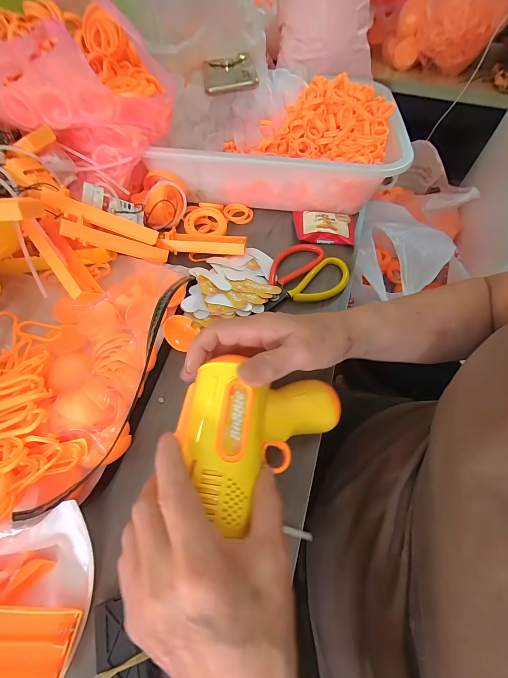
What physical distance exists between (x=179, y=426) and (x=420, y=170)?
2.943 ft

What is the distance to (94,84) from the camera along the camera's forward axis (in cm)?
31.1

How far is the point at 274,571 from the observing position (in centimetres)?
14.8

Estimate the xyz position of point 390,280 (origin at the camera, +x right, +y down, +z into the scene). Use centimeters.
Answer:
(33.8, -14.5, 73.4)

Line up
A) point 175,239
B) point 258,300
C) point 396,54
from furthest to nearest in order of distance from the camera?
1. point 396,54
2. point 175,239
3. point 258,300

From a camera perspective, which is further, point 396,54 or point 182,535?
point 396,54

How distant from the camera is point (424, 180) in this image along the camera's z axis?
0.80 meters

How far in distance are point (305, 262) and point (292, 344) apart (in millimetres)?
221

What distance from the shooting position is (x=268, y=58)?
738mm

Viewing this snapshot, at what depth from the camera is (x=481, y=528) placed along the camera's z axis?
14.7 cm

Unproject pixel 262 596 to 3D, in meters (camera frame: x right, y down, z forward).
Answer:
(0.004, 0.121, 0.139)

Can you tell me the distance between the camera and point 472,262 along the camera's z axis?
2.490 feet

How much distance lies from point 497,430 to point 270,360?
0.440ft

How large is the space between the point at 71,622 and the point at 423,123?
1054 millimetres

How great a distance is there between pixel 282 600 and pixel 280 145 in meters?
0.54

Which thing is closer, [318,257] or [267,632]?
[267,632]

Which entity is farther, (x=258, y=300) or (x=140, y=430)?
(x=258, y=300)

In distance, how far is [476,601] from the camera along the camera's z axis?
135 mm

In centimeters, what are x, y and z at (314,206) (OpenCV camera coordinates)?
(8.7, -19.0, 42.4)

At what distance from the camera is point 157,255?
0.35 metres

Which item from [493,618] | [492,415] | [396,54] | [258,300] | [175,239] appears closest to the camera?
[493,618]

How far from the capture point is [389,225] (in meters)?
0.55

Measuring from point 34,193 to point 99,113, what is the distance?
114 mm
